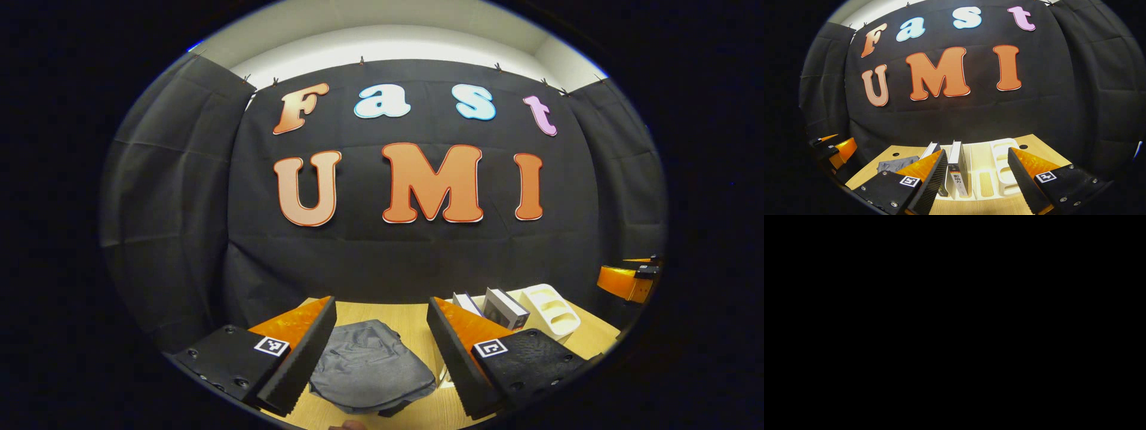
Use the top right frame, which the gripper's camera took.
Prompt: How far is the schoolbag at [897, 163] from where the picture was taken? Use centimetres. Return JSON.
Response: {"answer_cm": 54.0}

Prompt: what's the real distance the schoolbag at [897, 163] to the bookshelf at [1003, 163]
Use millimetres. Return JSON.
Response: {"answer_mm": 547}

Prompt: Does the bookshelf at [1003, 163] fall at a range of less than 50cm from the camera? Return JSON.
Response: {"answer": true}

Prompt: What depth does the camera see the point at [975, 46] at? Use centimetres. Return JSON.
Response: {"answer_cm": 60.0}

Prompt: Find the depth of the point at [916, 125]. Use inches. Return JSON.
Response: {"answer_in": 30.5}

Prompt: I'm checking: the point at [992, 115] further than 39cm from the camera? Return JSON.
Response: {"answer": true}

